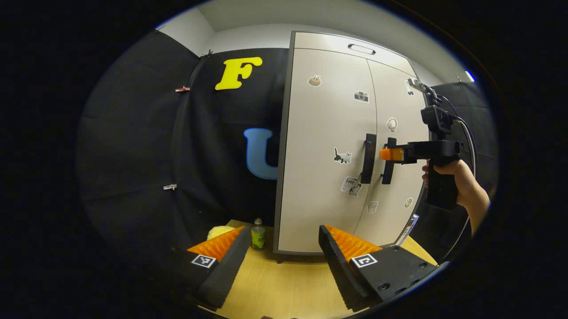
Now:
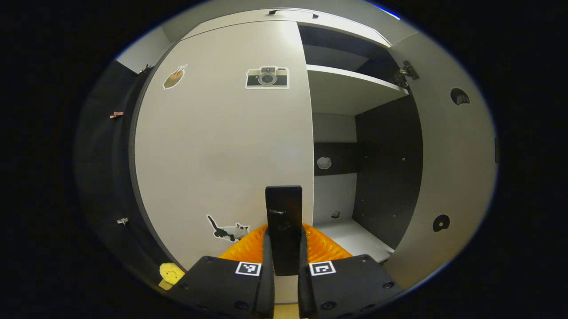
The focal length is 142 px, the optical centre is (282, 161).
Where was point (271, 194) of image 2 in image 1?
[369, 137]
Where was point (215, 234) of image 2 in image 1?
[335, 159]
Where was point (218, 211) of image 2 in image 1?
[341, 146]
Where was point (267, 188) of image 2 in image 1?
[367, 135]
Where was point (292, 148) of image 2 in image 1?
[371, 125]
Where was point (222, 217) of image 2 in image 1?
[342, 149]
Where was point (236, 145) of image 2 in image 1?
[353, 120]
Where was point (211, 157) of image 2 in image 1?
[343, 123]
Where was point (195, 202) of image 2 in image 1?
[330, 141]
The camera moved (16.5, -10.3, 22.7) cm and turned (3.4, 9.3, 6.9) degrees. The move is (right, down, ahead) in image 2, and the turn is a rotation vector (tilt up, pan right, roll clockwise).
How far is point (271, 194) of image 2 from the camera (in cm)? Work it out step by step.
Match in image 1: (369, 137)
Lens distortion: too large to triangulate
Depth by eye ≈ 11.3 cm
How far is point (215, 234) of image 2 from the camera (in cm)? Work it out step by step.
Match in image 1: (335, 159)
Lens distortion: too large to triangulate
Depth by eye ≈ 14.5 cm
